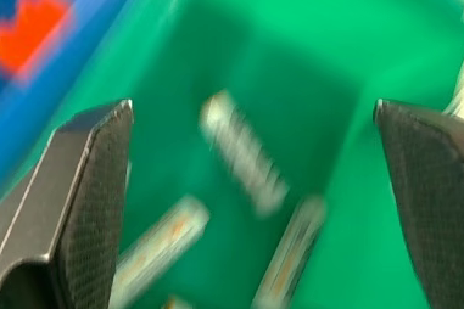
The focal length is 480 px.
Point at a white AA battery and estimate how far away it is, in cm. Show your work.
Location: (286, 268)
Endpoints: (275, 251), (304, 264)
Apparent span = sqrt((304 - 275)^2 + (264 - 251)^2) = 32 px
Actual span: about 1.3 cm
Depth = focal length * actual span / apparent span = 480 * 1.3 / 32 = 19.5 cm
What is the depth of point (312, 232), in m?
0.207
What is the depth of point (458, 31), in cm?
18.1
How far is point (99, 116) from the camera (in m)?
0.084
